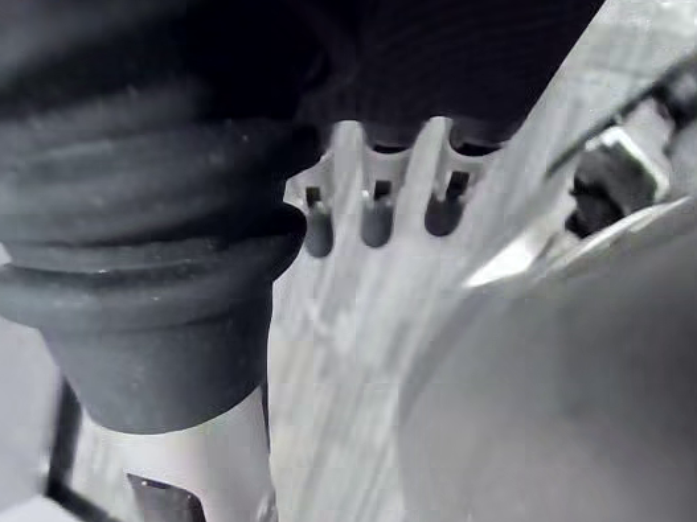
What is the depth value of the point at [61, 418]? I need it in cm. Maybe 82 centimetres.
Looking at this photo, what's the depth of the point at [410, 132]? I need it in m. 0.11 metres or so.
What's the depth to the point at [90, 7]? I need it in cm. Depth: 4 centimetres.
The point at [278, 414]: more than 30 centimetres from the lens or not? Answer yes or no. yes
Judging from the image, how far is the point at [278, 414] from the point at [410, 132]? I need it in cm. My estimate is 65 centimetres.
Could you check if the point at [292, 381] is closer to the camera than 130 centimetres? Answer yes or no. yes
